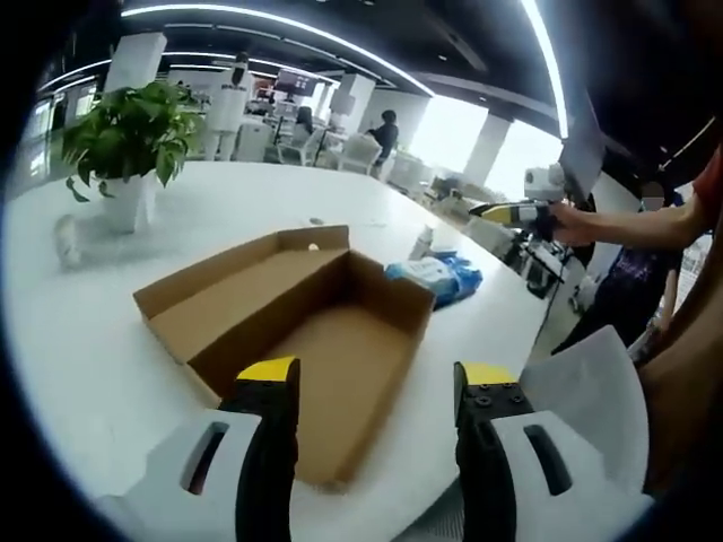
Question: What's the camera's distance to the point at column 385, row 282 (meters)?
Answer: 0.37

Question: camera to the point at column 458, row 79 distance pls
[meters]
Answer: 3.69

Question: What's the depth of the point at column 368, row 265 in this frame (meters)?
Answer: 0.37

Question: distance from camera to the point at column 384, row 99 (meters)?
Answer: 5.55

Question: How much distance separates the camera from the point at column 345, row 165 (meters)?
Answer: 2.99

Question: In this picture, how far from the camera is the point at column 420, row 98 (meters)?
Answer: 5.00

